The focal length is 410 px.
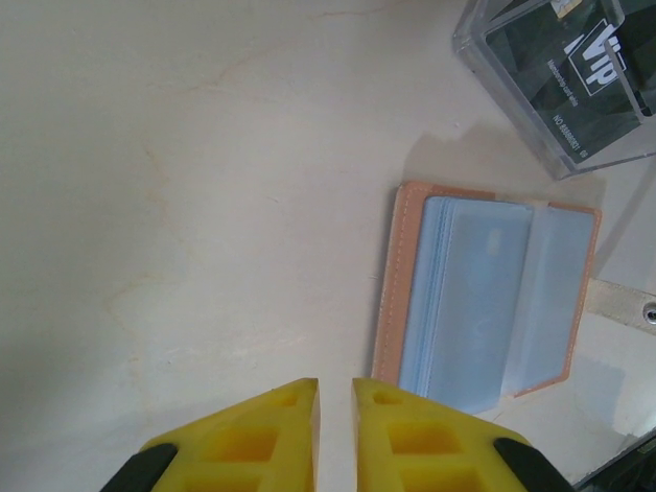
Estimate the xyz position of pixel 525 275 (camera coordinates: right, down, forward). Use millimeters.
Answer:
(94, 14, 193)

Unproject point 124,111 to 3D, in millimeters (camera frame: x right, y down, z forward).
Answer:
(-49, -33, 98)

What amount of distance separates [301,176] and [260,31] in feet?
0.137

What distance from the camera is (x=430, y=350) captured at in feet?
0.534

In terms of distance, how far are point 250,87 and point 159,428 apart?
10.1cm

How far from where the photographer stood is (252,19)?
0.111 meters

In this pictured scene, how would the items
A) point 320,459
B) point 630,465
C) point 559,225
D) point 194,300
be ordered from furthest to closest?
1. point 630,465
2. point 559,225
3. point 320,459
4. point 194,300

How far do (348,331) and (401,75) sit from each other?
0.305 feet

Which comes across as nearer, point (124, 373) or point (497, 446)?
point (497, 446)

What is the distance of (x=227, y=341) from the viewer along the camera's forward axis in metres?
0.124

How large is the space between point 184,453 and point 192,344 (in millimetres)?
60

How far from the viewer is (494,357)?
0.188m

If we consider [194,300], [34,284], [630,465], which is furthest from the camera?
[630,465]

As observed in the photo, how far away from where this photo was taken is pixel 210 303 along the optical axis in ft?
0.392

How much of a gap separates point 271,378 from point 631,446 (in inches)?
15.47

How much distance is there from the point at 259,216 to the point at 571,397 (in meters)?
0.261

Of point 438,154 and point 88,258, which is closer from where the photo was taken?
point 88,258

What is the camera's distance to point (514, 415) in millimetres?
233

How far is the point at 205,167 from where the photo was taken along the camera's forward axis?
0.112 meters

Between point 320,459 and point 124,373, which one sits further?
point 320,459

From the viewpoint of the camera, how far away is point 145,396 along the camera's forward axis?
11.4 cm

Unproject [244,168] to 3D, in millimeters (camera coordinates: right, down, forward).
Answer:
(-24, -22, 118)

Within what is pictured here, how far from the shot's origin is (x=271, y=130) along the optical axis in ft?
0.394
